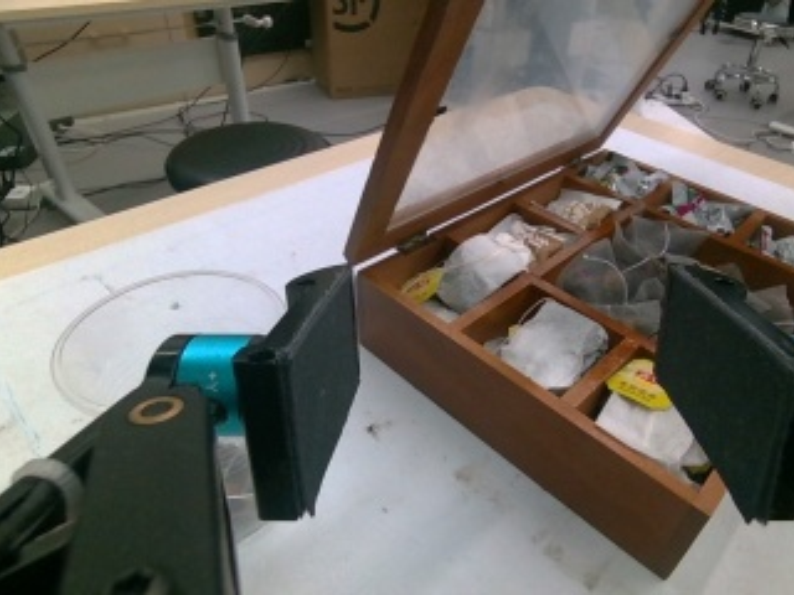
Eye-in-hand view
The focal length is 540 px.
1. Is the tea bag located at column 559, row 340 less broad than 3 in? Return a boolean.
True
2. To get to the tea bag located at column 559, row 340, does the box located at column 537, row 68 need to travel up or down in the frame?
Down.
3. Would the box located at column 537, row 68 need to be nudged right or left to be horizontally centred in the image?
Left.
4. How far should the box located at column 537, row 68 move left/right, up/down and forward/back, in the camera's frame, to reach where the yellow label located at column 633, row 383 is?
Right by 1.5 in, down by 5.9 in and back by 1.2 in.
